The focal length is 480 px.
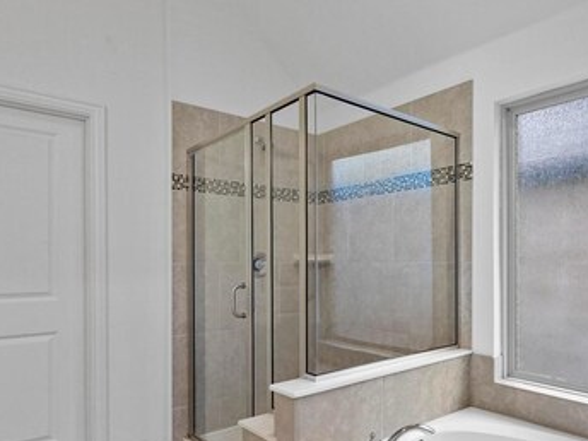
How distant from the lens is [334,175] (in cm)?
206

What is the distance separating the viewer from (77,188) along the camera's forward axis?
111 inches

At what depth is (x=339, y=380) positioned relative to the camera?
1.80 m

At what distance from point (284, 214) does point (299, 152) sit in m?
0.29

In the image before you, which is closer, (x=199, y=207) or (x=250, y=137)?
(x=250, y=137)

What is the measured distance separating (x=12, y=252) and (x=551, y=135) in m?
2.67

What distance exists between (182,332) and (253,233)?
3.07 feet

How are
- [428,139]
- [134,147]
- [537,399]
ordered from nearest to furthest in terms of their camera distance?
[537,399]
[428,139]
[134,147]

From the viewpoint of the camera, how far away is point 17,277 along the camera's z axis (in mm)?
2640

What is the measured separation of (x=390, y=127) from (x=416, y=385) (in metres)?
1.21

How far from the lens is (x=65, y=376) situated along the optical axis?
8.90 ft

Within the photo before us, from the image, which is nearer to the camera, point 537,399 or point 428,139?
point 537,399

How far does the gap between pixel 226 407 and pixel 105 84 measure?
1873 mm

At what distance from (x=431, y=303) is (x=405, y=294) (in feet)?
0.52

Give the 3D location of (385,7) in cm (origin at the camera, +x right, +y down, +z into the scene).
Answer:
(50, -111, 258)

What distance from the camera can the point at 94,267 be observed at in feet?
9.05

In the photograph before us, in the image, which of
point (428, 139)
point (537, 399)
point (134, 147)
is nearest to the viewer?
point (537, 399)

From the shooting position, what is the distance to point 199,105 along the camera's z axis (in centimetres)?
314

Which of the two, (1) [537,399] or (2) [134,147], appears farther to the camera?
(2) [134,147]

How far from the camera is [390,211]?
2.30 metres

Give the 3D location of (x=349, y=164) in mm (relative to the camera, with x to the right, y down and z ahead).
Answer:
(260, -241, 2139)

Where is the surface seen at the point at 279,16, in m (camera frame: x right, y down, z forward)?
(-0.06, -1.26, 3.17)

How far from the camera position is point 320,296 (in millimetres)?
1918
